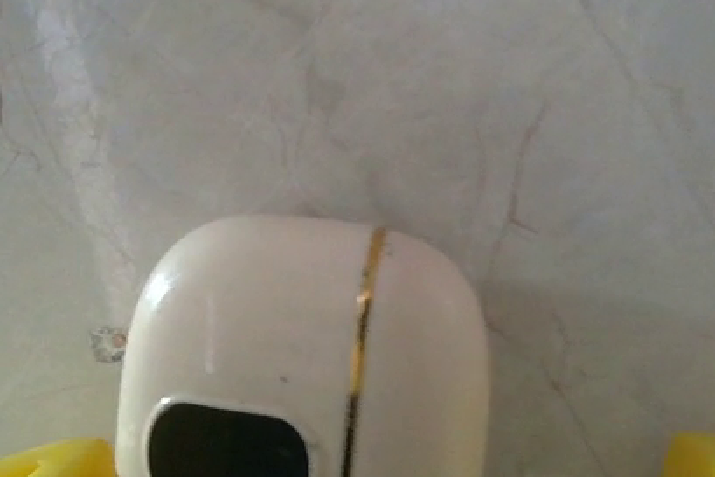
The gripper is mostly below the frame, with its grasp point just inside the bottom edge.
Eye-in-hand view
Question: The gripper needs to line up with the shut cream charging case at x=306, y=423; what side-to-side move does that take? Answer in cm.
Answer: 0.9 cm to the left

